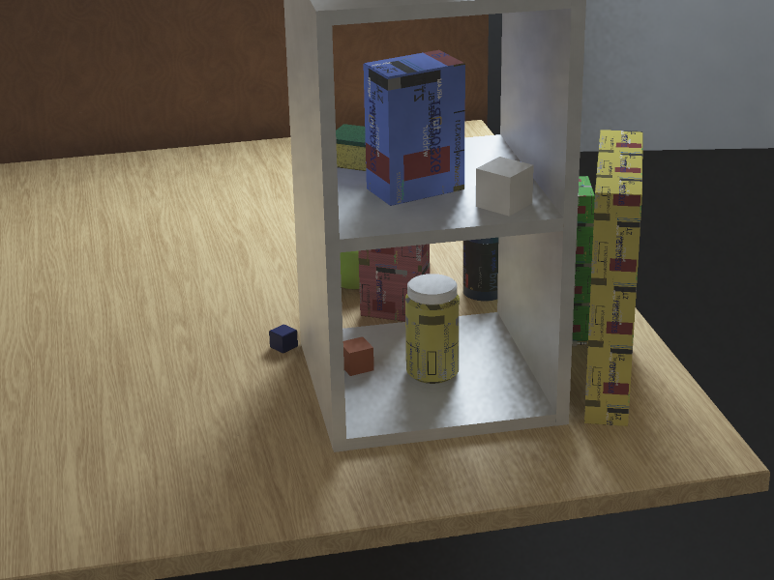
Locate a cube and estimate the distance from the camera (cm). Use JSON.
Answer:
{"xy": [358, 356], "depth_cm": 194.7}

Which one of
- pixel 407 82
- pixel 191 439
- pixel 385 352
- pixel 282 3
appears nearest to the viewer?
pixel 407 82

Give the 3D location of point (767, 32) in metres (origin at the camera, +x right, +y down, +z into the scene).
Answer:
(1.272, -0.862, 5.001)

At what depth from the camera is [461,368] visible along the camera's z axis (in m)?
1.97

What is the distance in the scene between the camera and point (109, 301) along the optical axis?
2203 millimetres

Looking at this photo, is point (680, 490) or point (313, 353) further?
point (313, 353)

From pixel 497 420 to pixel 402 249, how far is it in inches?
13.15

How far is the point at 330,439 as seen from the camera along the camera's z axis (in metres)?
1.84

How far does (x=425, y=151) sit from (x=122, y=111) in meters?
1.09

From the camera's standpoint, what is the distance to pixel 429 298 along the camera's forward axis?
6.153 feet

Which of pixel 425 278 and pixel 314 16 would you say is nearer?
pixel 314 16

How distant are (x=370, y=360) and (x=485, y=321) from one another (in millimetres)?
210

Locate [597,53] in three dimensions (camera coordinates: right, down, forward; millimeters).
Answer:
(707, -795, 5031)

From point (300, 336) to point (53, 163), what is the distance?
836mm

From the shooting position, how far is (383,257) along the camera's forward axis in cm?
209.1

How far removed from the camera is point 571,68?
1.66 meters

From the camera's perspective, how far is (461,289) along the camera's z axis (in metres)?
2.22

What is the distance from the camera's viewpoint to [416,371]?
192.7 centimetres
